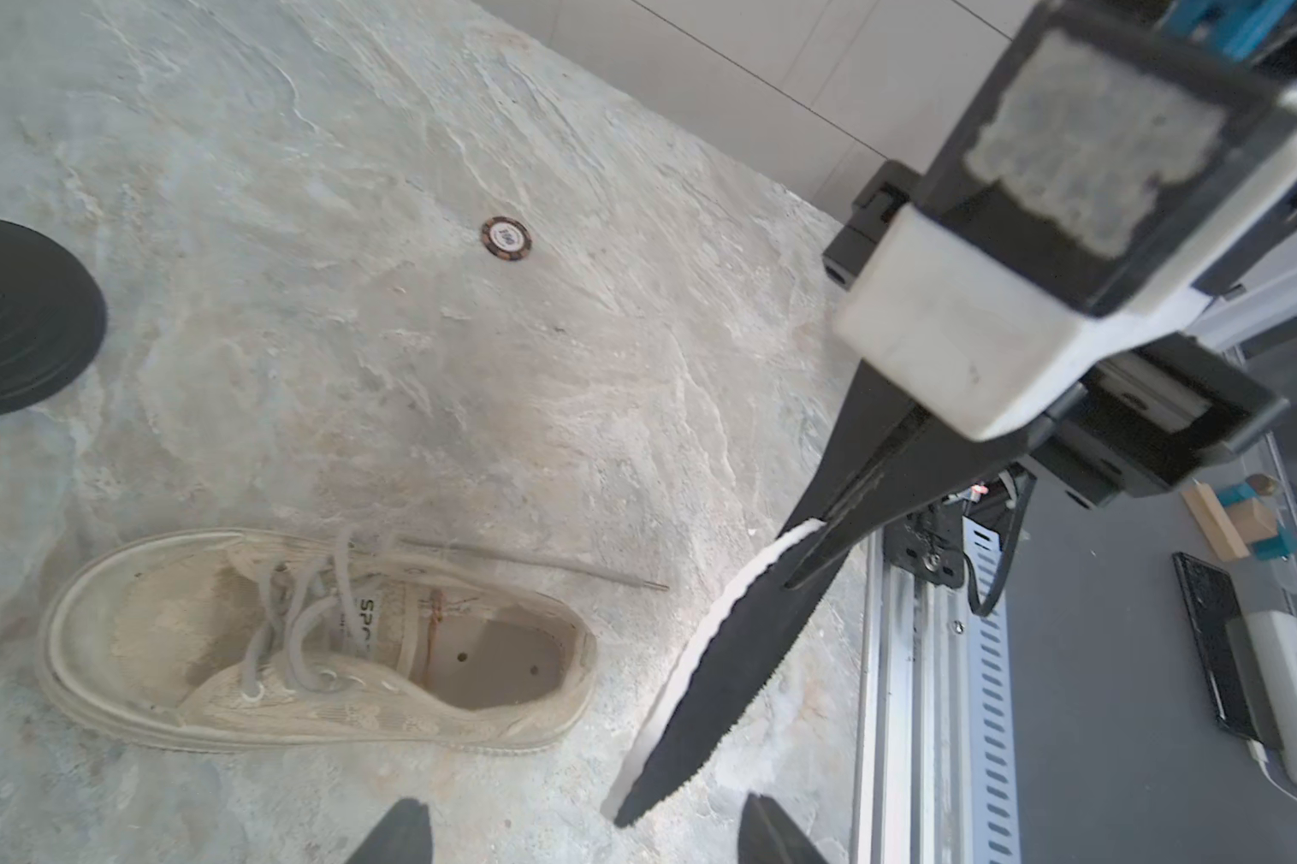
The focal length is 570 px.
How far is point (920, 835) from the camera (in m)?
0.370
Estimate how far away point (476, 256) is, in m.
0.433
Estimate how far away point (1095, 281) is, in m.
0.075
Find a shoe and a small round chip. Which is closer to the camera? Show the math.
Shoe: pixel (222, 640), depth ≈ 25.7 cm
Small round chip: pixel (507, 240), depth ≈ 44.7 cm
Depths: 25.7 < 44.7
Closer: shoe
